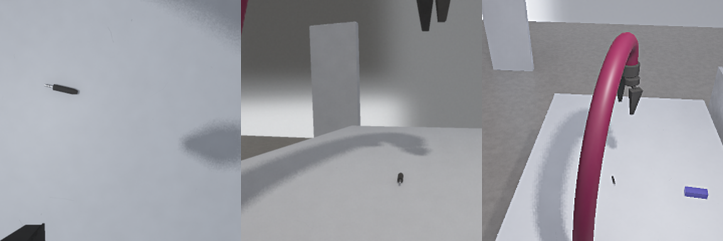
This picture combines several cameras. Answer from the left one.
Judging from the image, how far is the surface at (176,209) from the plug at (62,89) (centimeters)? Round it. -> Close to 25 cm.
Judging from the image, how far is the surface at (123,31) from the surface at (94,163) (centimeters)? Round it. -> Close to 20 cm.
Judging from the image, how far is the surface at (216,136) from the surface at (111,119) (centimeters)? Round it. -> Close to 16 cm.
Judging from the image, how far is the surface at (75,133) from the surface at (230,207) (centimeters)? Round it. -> Close to 26 cm.
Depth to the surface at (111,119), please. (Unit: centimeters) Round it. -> Depth: 36 cm.
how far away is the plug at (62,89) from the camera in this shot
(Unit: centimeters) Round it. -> Around 34 cm.
